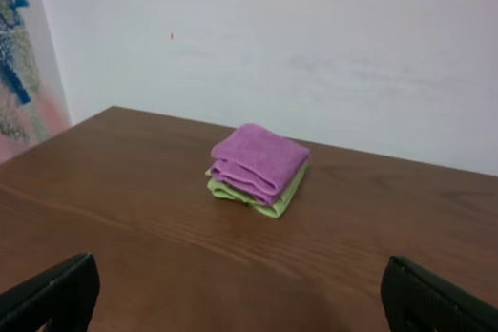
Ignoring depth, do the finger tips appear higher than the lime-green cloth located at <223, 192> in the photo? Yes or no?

no

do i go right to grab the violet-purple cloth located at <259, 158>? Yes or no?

yes

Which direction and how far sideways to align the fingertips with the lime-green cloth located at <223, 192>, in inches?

0.9 inches left

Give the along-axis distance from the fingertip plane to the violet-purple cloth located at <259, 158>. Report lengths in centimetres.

about 31.8 centimetres

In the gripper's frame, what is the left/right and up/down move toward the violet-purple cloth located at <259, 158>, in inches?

1.2 inches right; 4.5 inches down

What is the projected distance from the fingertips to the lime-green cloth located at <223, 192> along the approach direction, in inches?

about 12.6 inches

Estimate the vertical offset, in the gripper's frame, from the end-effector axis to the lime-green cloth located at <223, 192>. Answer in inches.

6.7 inches down

